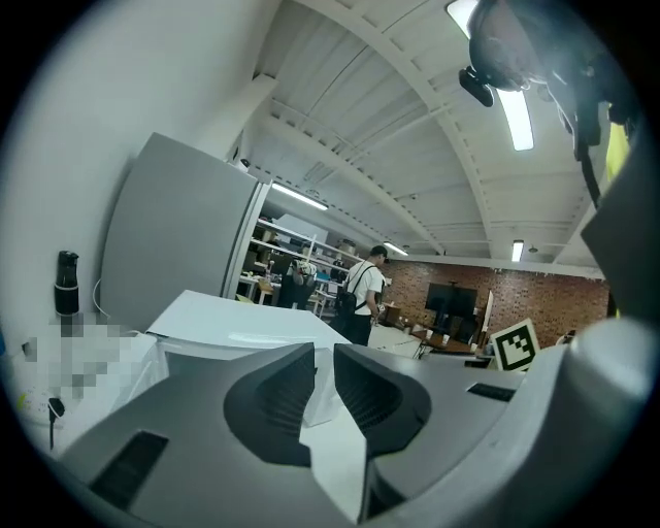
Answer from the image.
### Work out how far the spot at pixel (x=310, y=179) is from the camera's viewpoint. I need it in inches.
121.6

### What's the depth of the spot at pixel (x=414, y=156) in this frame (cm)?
172.8

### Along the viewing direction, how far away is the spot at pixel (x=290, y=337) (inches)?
13.2

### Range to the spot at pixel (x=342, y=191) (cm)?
320.4

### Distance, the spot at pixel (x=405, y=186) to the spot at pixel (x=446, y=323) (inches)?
153.5

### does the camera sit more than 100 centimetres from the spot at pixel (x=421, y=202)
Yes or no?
Yes

